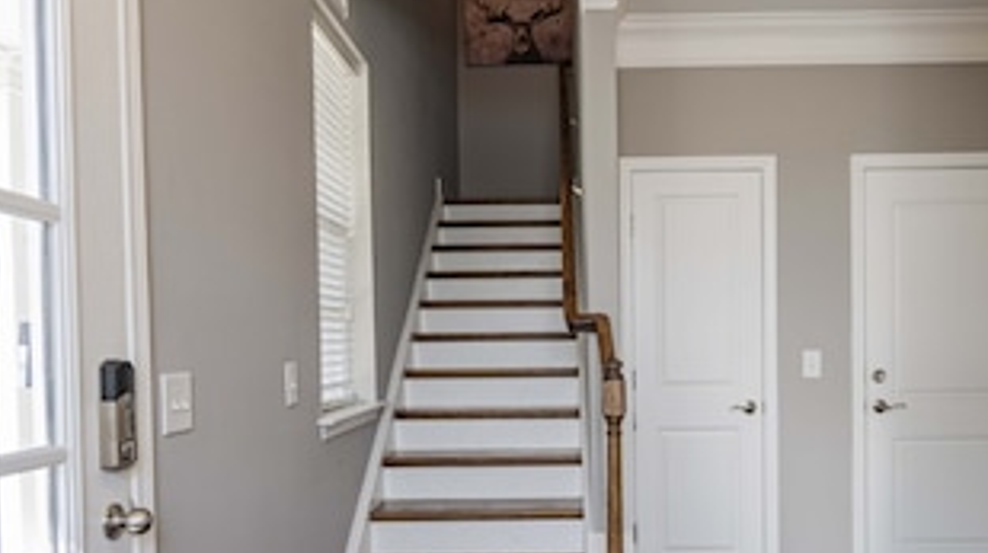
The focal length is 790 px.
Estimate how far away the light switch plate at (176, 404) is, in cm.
162.6
